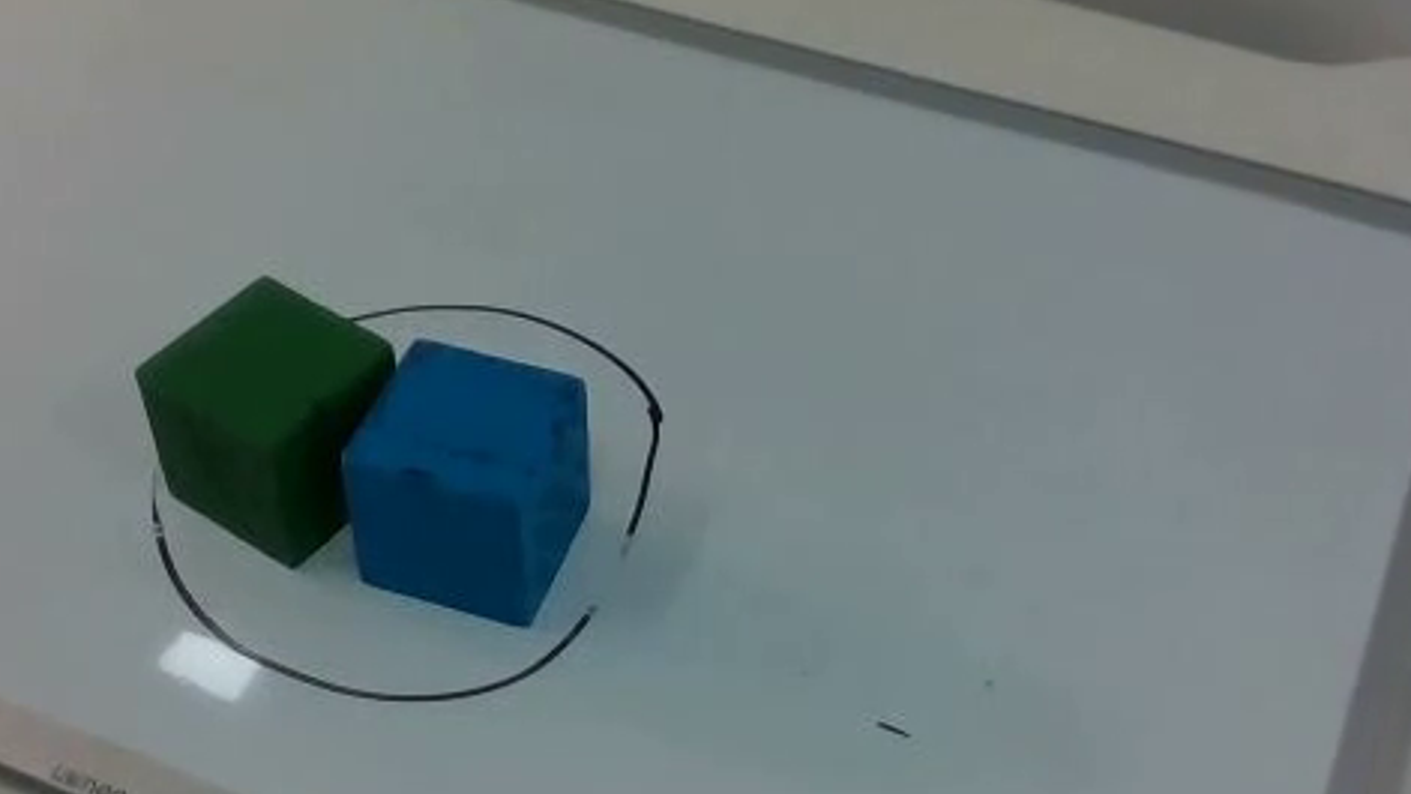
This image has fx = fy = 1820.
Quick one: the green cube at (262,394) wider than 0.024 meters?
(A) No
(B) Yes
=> (B)
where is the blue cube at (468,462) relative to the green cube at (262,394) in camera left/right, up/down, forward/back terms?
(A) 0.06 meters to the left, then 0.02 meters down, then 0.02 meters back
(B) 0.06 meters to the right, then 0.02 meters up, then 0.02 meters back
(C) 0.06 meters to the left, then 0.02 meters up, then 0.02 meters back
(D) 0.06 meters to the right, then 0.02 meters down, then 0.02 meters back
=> (D)
